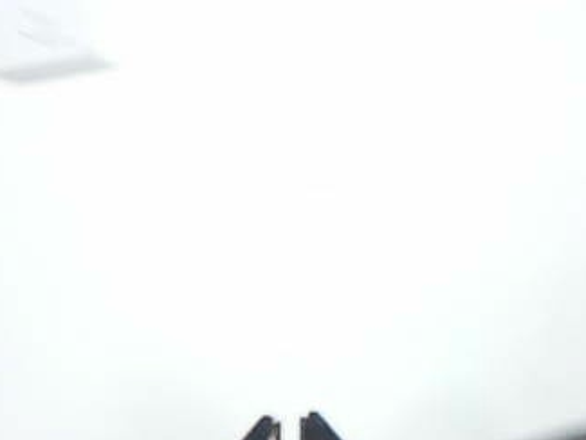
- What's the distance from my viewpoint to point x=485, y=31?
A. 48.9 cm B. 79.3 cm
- B
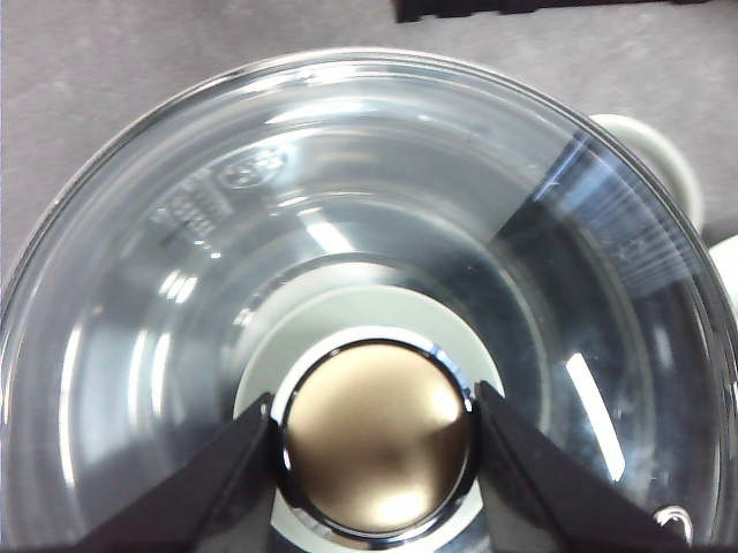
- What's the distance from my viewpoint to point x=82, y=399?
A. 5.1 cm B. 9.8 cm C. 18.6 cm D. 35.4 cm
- C
